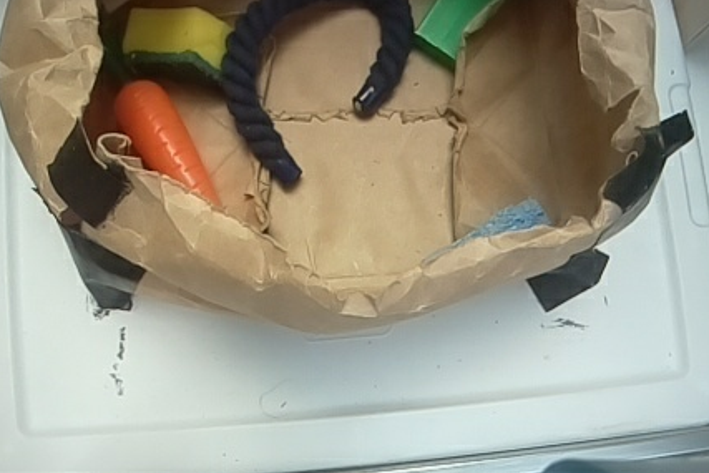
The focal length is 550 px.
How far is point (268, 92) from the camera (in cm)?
29.9
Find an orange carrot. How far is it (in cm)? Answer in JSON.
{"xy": [146, 113], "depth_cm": 27.6}
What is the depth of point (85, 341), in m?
0.292
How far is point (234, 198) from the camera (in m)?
0.290
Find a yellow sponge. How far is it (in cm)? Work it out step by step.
Location: (168, 39)
Edges: (172, 72), (179, 9)
Size in pixels = sqrt((179 - 172)^2 + (72 - 9)^2) = 63 px
Physical size: about 3.1 cm
Depth = focal length * physical size / size in pixels = 550 * 3.1 / 63 = 27.1 cm
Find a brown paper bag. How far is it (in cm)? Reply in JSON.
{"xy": [545, 105], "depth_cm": 29.0}
